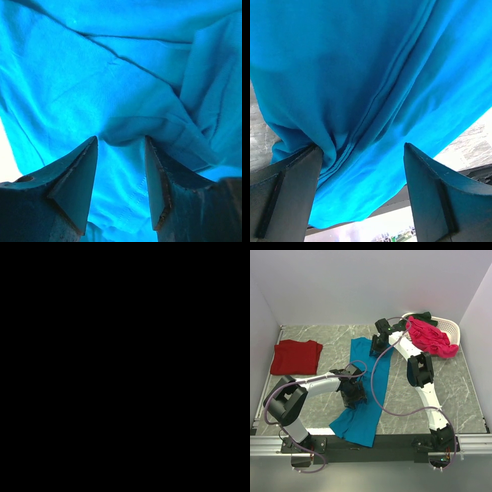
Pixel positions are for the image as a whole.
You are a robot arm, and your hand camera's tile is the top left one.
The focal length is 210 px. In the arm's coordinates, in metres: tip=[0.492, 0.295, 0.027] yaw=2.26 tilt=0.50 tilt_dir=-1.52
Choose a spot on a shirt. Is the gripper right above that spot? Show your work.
Shirt: pixel (87, 68)
Where the gripper would land: (120, 141)
Error right in the image ≈ -0.024 m
Error up in the image ≈ 0.050 m
Image right, in the arm's axes = (cos(yaw), sin(yaw)) = (cos(2.26), sin(2.26)) = (-0.636, 0.772)
Image up, in the arm's axes = (-sin(yaw), cos(yaw)) = (-0.772, -0.636)
Move = error right * image right + error up * image up = -0.024 * (-0.636, 0.772) + 0.050 * (-0.772, -0.636) = (-0.023, -0.050) m
Goal = tip + move = (0.492, 0.295) + (-0.023, -0.050) = (0.469, 0.245) m
Distance to move = sqrt((-0.023)^2 + (-0.050)^2) = 0.055 m
Lined up (within 0.02 m)? 0.055 >= 0.02, so no
